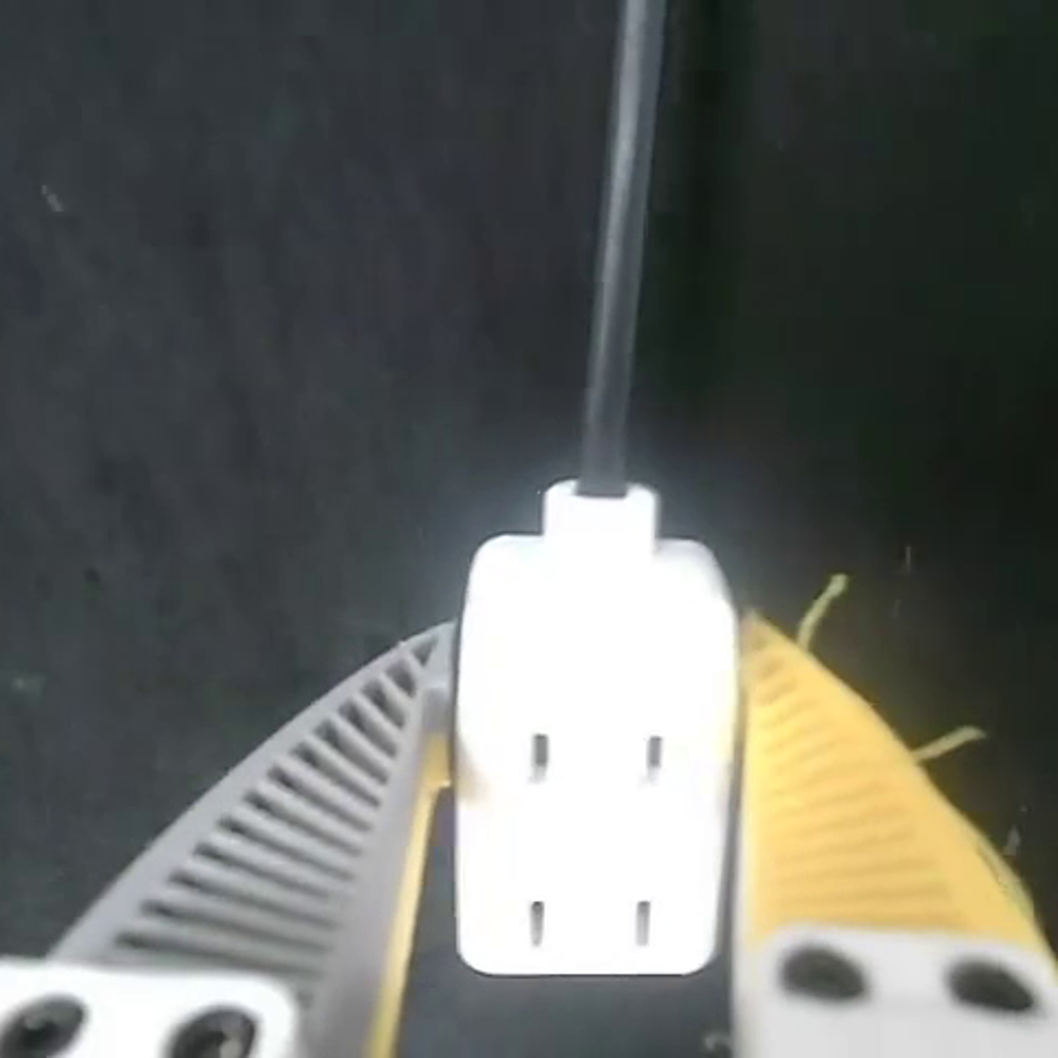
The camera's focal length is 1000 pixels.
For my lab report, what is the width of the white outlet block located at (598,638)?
The true width of the white outlet block located at (598,638) is 3.1 centimetres.

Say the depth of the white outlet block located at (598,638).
The white outlet block located at (598,638) appears at a camera distance of 11.0 centimetres.

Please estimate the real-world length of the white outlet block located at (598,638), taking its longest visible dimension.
Taking its longest dimension, the white outlet block located at (598,638) measures about 5.6 centimetres.

